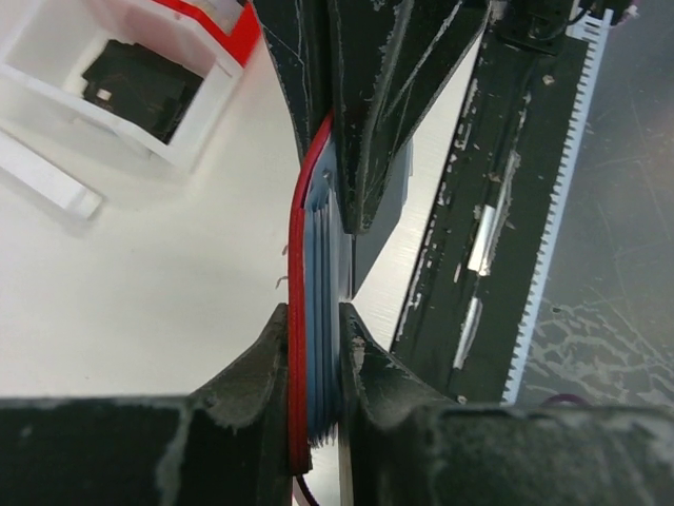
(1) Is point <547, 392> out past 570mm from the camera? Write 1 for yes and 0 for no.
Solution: 0
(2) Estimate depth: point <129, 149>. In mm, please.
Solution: ~455mm
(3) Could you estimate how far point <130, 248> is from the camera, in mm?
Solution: ~439mm
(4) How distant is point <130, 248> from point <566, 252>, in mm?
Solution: ~437mm
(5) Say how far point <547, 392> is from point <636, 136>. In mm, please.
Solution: ~291mm
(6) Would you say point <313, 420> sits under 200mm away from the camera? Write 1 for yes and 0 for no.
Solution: 1
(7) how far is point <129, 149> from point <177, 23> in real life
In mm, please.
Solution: ~132mm
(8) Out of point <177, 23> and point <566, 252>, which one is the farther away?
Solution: point <566, 252>
